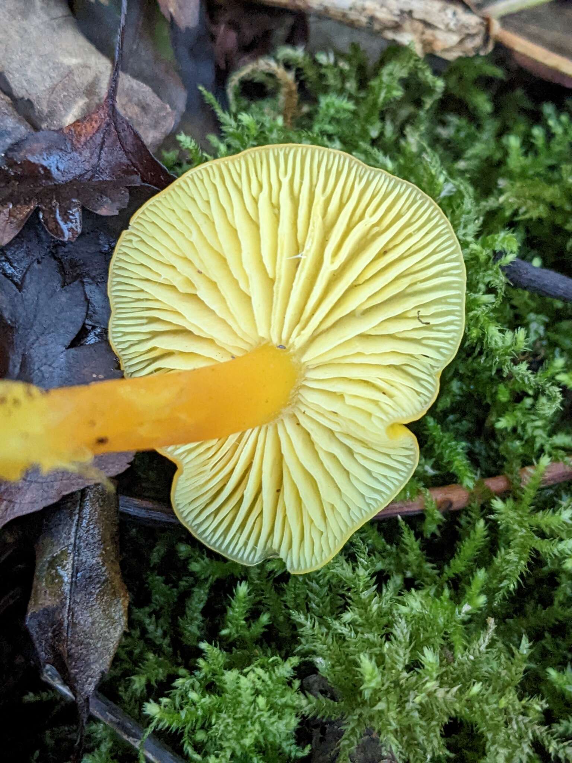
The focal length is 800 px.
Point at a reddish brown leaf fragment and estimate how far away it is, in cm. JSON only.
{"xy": [78, 591], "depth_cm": 9.3}
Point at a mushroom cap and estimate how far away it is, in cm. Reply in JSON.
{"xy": [310, 303], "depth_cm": 8.8}
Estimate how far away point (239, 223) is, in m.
0.09
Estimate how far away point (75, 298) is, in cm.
9.9
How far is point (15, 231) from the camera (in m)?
0.10
